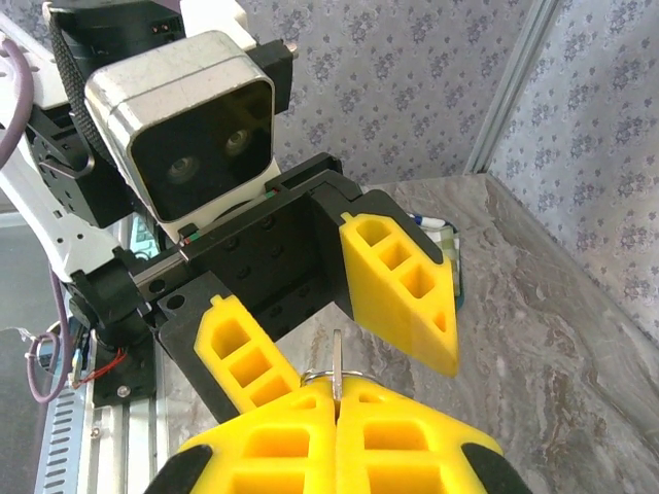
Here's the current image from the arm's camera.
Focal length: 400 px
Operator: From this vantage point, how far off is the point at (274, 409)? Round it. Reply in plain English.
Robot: Looks like 3 inches.
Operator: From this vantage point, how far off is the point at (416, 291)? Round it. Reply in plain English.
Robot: Looks like 6 inches.
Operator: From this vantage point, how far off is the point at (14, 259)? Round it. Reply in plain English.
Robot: Looks like 24 inches.
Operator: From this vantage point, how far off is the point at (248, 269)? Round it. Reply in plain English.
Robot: Looks like 6 inches.
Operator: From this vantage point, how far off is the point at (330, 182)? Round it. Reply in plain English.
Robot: Looks like 6 inches.
